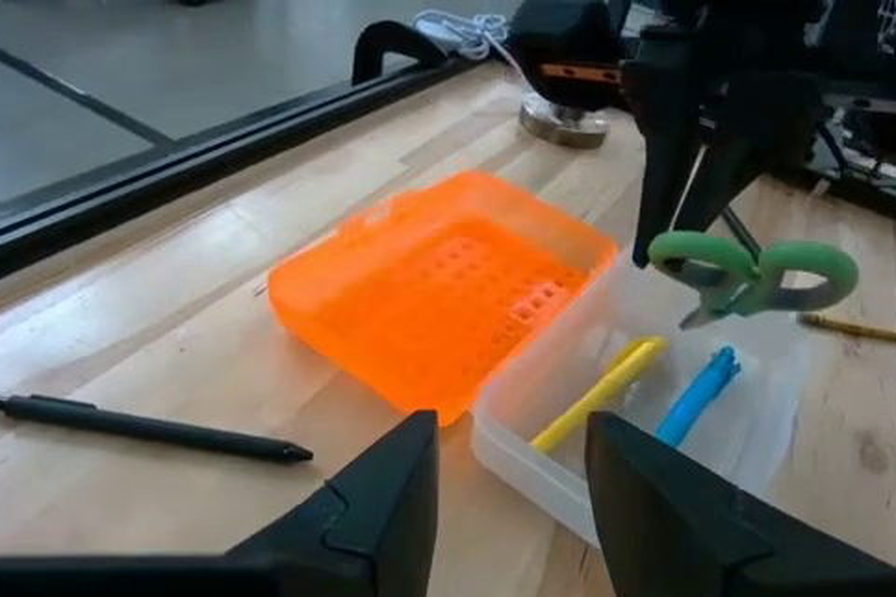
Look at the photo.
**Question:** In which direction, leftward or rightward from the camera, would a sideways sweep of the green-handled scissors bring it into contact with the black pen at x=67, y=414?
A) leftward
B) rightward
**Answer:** A

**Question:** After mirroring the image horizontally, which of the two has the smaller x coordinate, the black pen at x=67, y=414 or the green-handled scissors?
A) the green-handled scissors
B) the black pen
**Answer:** A

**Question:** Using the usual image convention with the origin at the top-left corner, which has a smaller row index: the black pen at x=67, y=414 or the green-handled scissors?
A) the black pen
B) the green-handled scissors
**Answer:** B

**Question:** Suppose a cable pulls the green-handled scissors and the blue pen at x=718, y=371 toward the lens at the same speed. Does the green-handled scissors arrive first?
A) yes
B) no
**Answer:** A

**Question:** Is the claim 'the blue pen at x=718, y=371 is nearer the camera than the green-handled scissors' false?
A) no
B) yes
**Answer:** B

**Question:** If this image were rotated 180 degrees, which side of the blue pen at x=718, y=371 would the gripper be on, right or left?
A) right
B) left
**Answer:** A

